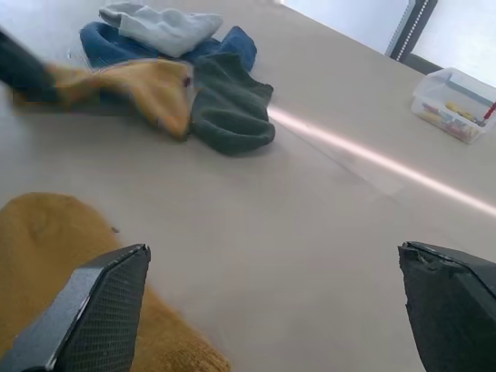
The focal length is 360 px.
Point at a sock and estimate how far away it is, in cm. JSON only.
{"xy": [232, 123], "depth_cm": 30.8}
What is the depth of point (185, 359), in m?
0.156
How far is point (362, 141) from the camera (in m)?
0.375
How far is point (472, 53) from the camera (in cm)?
67.3
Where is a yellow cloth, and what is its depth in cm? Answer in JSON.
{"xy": [151, 82], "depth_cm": 30.8}
